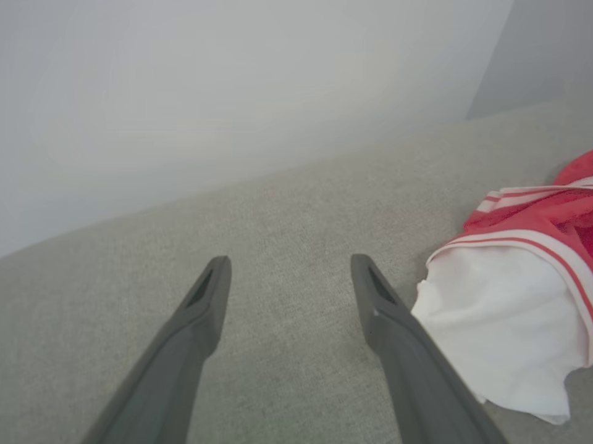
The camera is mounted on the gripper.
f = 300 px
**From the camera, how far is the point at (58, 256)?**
28.0 cm

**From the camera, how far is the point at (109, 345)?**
21.9 cm

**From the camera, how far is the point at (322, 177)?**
33.1 cm

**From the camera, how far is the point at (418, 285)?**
21.9 cm

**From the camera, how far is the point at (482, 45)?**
49.4 cm

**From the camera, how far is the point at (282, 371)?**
20.0 cm

